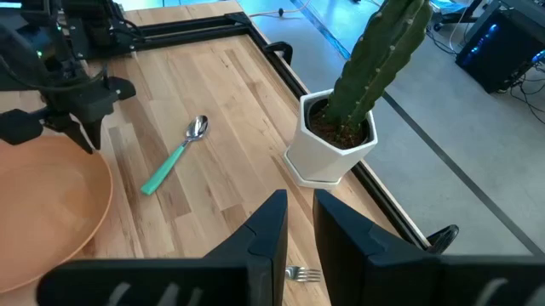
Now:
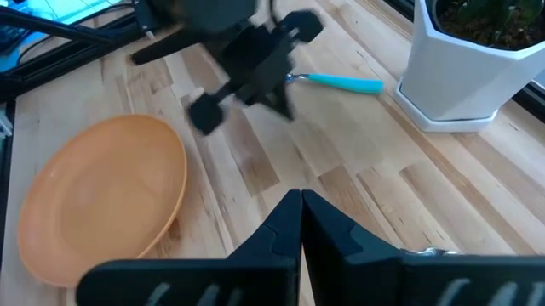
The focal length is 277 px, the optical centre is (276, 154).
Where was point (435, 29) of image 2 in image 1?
[306, 126]
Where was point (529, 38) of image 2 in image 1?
[353, 142]
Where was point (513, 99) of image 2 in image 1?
[351, 170]
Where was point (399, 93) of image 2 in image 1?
[286, 157]
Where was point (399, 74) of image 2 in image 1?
[289, 142]
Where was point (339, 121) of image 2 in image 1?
[243, 170]
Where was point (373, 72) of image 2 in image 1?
[272, 137]
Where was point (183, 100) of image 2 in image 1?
[112, 131]
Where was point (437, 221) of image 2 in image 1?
[298, 248]
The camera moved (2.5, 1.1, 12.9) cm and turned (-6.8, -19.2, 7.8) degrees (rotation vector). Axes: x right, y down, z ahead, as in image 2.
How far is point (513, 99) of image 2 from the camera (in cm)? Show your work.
In image 1: (351, 170)
Lens distortion: small
Without the rotation = (351, 170) rotated by (6.8, 19.2, -7.8) degrees = (465, 118)
Disparity in x = 465 - 513 = -48 px
Pixels from centre = 465 - 276 = 189 px
Depth = (focal length · move right - pixels from centre · move ahead) / disparity = (277 · 2.5 - 189 · 12.9) / (-48) = (692.5 - 2438.1) / (-48) = -1745.6 / (-48) = 36.4 cm
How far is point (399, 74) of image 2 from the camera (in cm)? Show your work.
In image 1: (289, 142)
Lens distortion: small
Without the rotation = (289, 142) rotated by (6.8, 19.2, -7.8) degrees = (384, 98)
Disparity in y = 98 - 74 = 24 px
Pixels from centre = 98 - 154 = -56 px
Depth = (focal length · move down - pixels from centre · move ahead) / disparity = (277 · 1.1 - (-56) · 12.9) / 24 = (304.7 - (-722.4)) / 24 = 1027.1 / 24 = 42.8 cm
